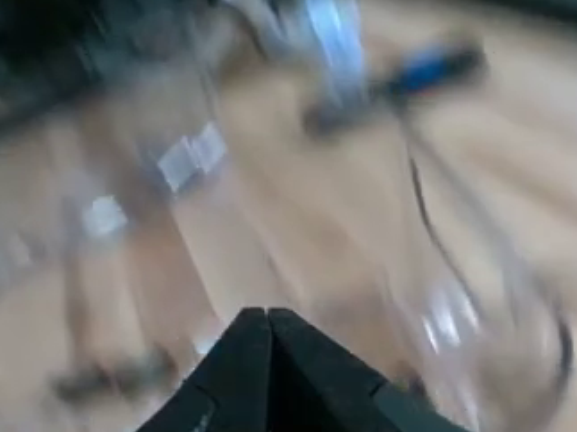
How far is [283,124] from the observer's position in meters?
0.43

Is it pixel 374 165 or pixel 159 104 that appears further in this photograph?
pixel 159 104

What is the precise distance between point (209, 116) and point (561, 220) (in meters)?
0.28

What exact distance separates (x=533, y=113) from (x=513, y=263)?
125 mm

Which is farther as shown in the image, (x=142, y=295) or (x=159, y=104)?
(x=159, y=104)

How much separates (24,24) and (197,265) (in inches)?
17.36

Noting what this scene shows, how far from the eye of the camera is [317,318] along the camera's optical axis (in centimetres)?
27.8

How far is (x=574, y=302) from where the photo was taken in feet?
0.82

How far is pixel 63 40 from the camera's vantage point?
632mm

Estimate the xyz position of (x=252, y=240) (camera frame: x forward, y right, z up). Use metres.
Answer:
(0.335, -0.022, -0.014)

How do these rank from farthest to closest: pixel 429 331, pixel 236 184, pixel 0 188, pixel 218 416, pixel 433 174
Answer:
pixel 0 188 > pixel 236 184 > pixel 433 174 > pixel 429 331 > pixel 218 416

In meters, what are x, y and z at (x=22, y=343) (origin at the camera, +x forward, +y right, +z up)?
(0.314, -0.153, -0.073)

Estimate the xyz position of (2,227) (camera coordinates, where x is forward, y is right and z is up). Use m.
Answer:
(0.426, -0.222, -0.009)

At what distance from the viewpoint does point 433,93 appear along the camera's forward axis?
0.41m

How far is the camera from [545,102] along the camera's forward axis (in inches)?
14.32

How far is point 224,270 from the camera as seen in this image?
0.32 metres

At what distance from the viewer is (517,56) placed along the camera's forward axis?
0.41 m

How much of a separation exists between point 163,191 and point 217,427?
353 millimetres

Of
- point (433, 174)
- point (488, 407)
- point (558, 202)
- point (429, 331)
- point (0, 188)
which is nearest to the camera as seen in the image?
point (488, 407)

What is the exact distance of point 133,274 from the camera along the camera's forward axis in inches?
13.33

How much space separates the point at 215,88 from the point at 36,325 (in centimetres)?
27.2

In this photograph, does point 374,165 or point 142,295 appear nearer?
point 142,295

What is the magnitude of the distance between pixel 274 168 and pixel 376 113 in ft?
0.27
